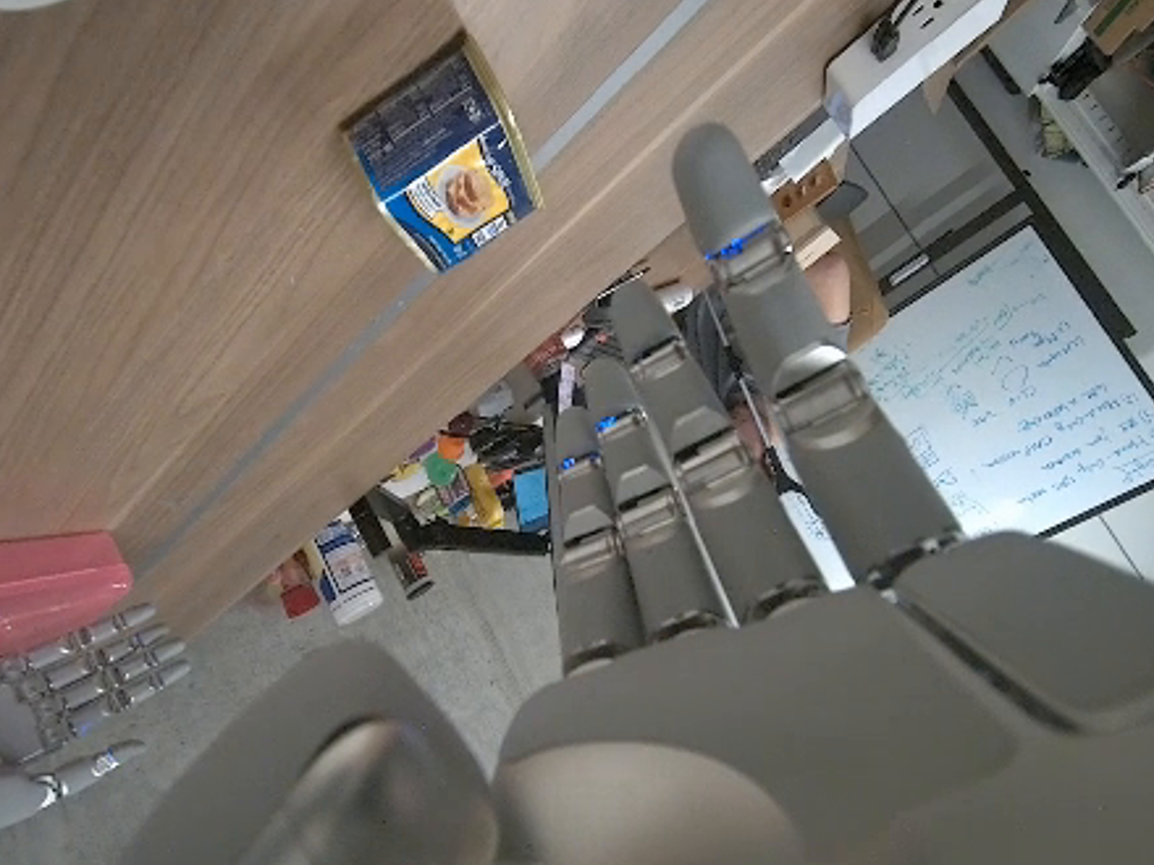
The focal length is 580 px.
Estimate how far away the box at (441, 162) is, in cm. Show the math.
True span ≈ 7.9 cm
Edges: (380, 206), (511, 113)
Apparent span = √((511 − 380)² + (206 − 113)²) = 161 px
Depth = focal length × true span / apparent span = 580 × 7.9 / 161 = 28.5 cm
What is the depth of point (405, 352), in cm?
55.2
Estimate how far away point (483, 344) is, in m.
0.631
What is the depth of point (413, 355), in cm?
56.8
